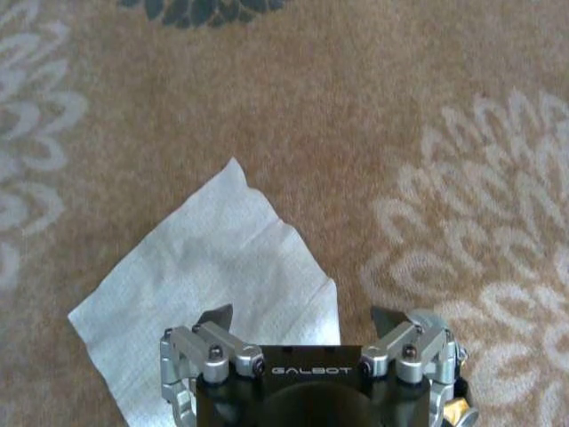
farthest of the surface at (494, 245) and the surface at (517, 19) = surface at (517, 19)
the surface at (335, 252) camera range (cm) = 27.2
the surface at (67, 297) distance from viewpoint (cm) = 25.2
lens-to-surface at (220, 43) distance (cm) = 34.8
